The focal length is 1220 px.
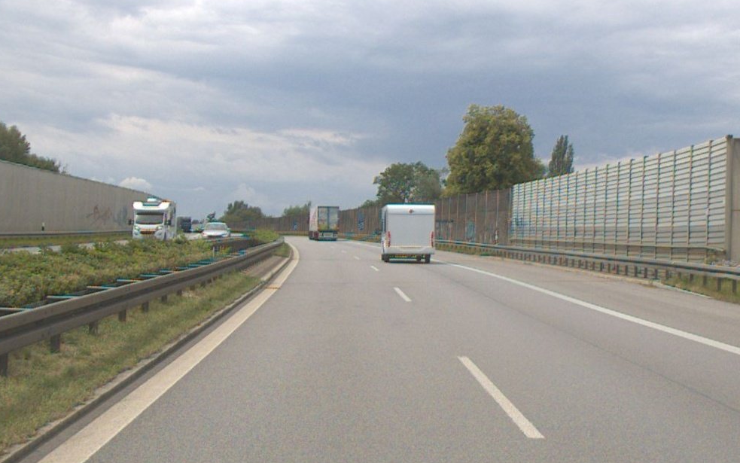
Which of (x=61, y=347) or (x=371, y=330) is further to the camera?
(x=371, y=330)

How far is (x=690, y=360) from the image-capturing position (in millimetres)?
15140

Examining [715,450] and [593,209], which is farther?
[593,209]

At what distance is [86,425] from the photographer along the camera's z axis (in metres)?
9.65

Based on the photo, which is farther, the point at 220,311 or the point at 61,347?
the point at 220,311

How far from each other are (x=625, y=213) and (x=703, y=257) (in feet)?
37.1

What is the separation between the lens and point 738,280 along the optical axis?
1347 inches

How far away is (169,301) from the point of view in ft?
68.9

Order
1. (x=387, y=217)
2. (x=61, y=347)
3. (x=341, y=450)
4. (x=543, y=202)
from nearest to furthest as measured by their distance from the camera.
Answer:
(x=341, y=450), (x=61, y=347), (x=387, y=217), (x=543, y=202)

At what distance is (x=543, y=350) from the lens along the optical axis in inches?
644

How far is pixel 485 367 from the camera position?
1416 centimetres

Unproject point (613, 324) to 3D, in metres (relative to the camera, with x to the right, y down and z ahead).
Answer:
(4.29, 1.56, 21.40)

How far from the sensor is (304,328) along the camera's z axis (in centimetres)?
1944

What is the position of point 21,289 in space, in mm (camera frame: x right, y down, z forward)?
(-3665, 580, 12860)

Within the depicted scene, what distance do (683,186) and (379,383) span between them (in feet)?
97.8

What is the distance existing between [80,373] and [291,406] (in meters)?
2.25

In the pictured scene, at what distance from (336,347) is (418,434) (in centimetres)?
713

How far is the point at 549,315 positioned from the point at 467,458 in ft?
50.8

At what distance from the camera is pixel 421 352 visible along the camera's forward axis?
15965 millimetres

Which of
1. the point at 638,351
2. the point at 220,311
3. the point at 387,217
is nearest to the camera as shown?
the point at 638,351

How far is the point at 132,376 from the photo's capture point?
12.3 m

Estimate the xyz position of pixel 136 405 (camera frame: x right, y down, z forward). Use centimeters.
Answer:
(-205, 146, 1074)

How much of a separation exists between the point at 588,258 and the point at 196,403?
127ft
